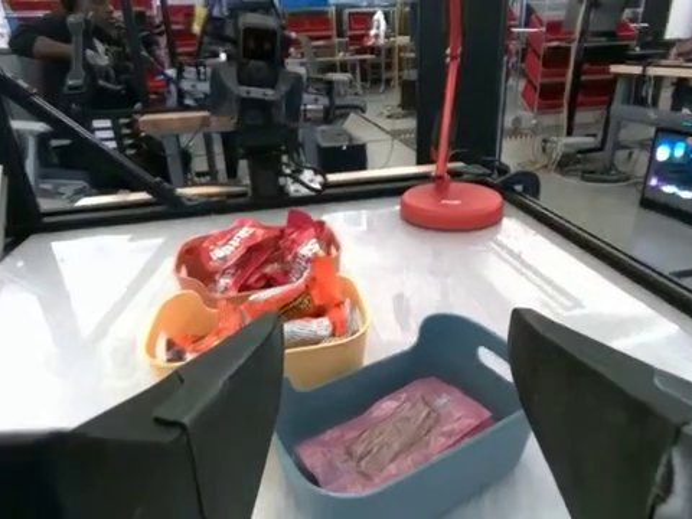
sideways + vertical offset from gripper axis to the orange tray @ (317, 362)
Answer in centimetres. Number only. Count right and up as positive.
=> -3.6, -11.4
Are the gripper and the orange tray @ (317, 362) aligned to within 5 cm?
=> No
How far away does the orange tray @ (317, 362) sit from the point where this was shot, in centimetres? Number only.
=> 30.5
